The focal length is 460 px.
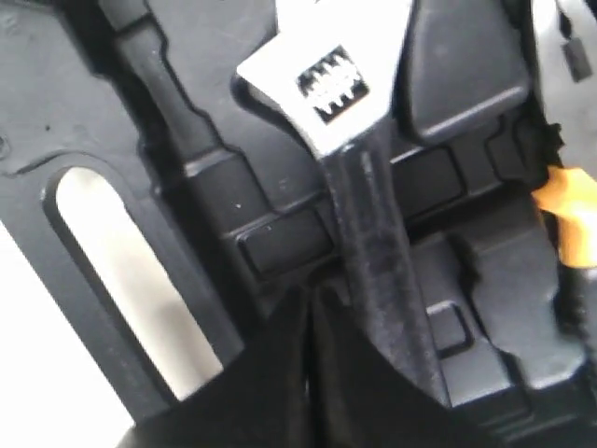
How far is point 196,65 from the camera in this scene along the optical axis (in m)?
0.137

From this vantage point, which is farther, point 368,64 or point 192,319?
point 192,319

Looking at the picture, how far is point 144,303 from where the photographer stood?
163 millimetres

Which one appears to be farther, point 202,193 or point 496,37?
point 202,193

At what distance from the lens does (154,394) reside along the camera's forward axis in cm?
15.8

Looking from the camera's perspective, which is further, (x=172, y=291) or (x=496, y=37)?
(x=172, y=291)

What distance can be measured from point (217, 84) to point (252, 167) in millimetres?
27

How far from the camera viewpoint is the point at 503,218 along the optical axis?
146mm

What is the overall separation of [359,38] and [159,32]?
0.195 ft

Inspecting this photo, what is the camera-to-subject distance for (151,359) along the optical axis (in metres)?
0.165

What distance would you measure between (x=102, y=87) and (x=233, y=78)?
3.8 cm

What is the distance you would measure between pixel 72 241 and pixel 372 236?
0.098m

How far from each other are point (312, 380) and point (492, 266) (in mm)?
77

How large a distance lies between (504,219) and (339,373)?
0.094 metres

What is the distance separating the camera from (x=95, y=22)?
145 millimetres

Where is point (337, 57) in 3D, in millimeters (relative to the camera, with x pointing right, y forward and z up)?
(11, 132, 42)

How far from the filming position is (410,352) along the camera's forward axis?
0.144 metres

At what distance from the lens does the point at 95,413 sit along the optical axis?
0.180m

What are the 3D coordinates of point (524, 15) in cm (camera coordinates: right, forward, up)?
(6.8, 13.9, 5.6)

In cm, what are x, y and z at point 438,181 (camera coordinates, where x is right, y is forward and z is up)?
(4.9, 15.8, 0.8)

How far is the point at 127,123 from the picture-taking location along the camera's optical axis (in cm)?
13.7
